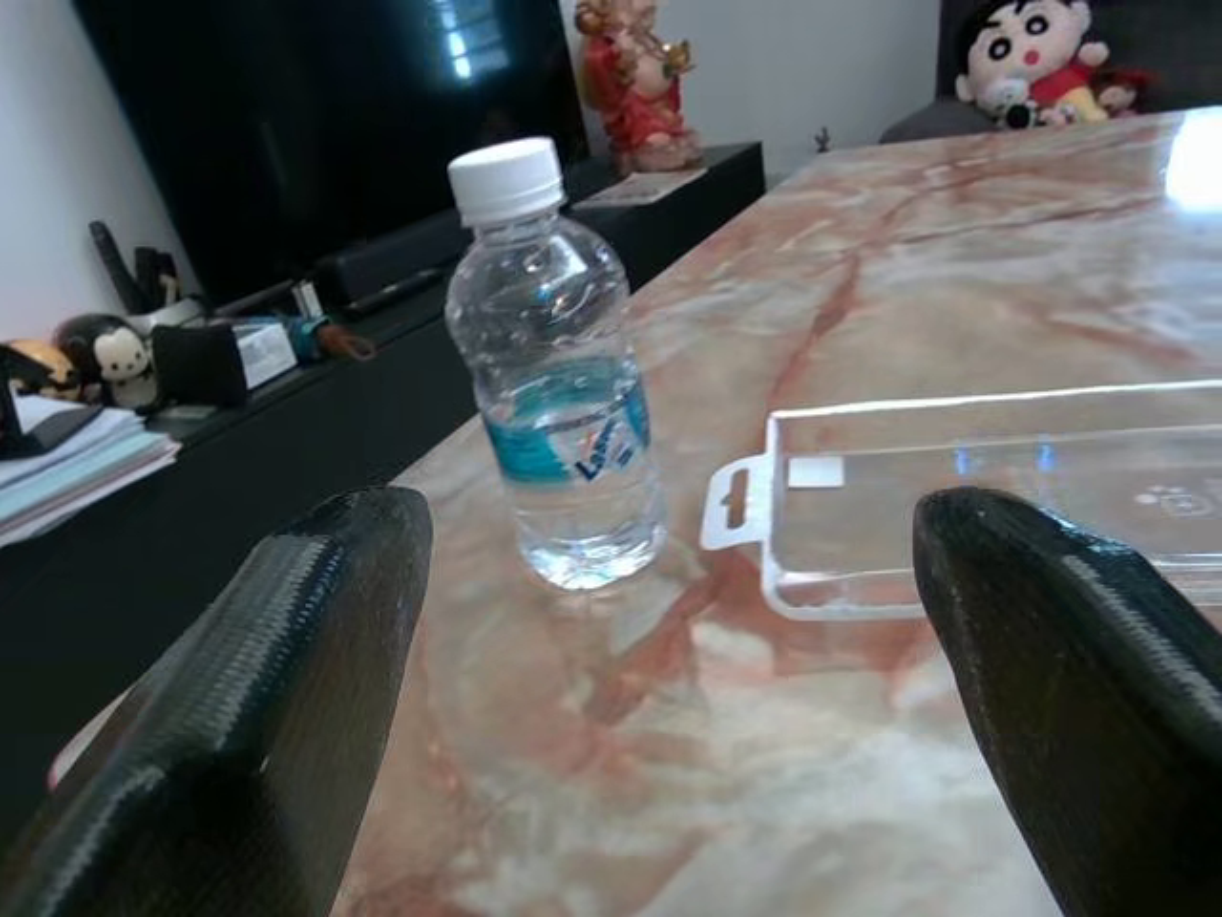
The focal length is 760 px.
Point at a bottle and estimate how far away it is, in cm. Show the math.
Pixel: (537, 306)
Edges: (488, 149), (625, 575)
Apparent size = sqrt((625 - 488)**2 + (575 - 149)**2) = 447 px
Real size ~ 13.1 cm
Depth = focal length * real size / apparent size = 760 * 13.1 / 447 = 22.3 cm
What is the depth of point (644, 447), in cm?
23.4
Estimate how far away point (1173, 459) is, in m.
0.233
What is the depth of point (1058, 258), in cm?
40.3
